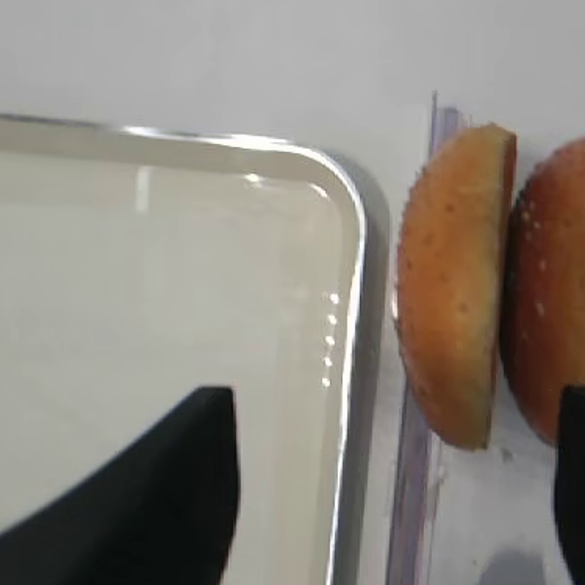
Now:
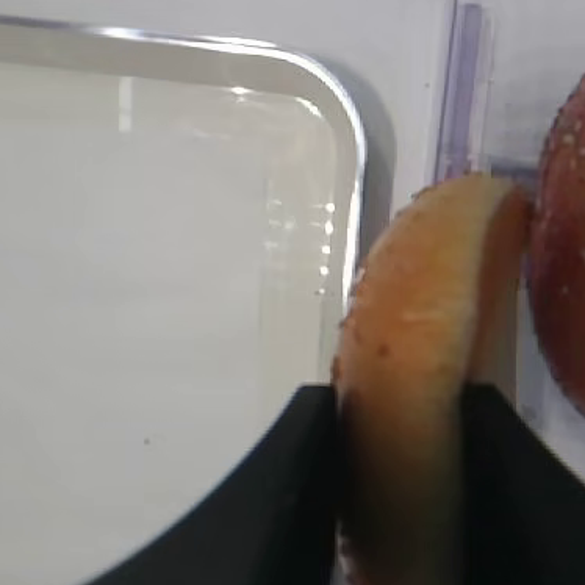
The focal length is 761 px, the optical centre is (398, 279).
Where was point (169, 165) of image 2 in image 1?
[199, 240]
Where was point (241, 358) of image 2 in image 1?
[256, 405]
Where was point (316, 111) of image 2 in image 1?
[325, 195]
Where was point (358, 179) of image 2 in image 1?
[360, 251]
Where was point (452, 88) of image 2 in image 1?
hidden
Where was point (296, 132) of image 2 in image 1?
[306, 212]
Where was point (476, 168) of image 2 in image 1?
hidden
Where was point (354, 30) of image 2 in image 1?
[354, 130]
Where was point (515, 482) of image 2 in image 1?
on the gripper
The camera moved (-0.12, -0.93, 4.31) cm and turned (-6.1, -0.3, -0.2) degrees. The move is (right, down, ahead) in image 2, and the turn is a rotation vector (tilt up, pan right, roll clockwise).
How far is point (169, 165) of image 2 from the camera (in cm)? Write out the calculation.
Match in image 1: (199, 240)
Lens distortion: small
Corrected for the turn = (199, 240) rotated by (6.1, 0.3, 0.2) degrees = (201, 157)
Shift in x = 201 - 169 = 32 px
Pixels from centre = 201 - 398 = -197 px
Depth = (focal length × move right - pixels from centre × move ahead) / shift = (761 × (-0.12) - (-197) × 4.31) / 32 = (-91.32 - (-849.07)) / 32 = 757.75 / 32 = 23.7 cm
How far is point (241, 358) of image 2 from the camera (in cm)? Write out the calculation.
Match in image 1: (256, 405)
Lens distortion: small
Corrected for the turn = (256, 405) rotated by (6.1, 0.3, 0.2) degrees = (261, 322)
Shift in y = 322 - 358 = -36 px
Pixels from centre = 322 - 279 = 43 px
Depth = (focal length × move down - pixels from centre × move ahead) / shift = (761 × (-0.93) - 43 × 4.31) / (-36) = (-707.73 - 185.33) / (-36) = -893.06 / (-36) = 24.8 cm
